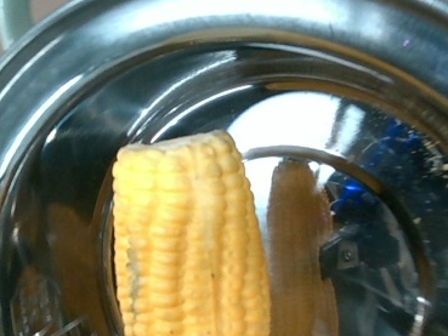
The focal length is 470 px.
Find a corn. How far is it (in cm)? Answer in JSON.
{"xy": [192, 274], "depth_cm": 12.3}
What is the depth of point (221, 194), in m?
0.121
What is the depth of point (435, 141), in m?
0.192
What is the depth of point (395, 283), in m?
0.230
